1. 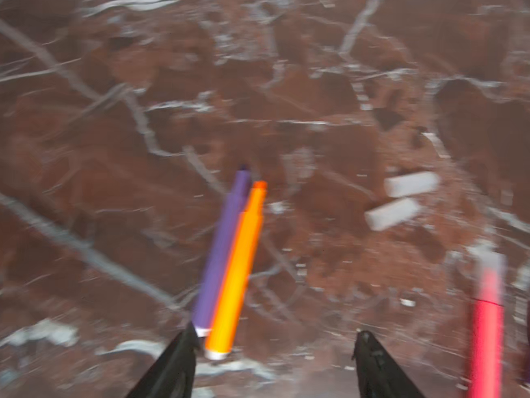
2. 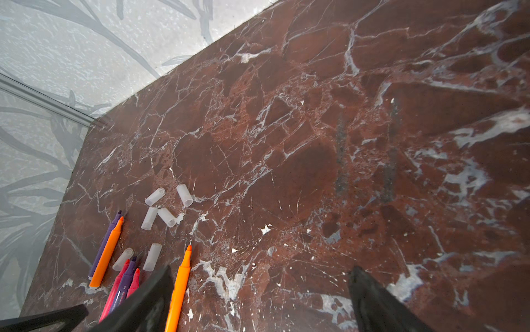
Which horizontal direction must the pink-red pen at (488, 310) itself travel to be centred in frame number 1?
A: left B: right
A
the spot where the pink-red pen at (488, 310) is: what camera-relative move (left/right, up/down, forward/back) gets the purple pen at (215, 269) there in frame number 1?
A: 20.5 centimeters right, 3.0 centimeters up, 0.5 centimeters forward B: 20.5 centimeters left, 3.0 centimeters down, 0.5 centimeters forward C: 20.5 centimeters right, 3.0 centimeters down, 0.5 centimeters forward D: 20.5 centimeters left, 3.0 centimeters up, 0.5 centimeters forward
C
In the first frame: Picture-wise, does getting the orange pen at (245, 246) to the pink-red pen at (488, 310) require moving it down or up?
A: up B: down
B
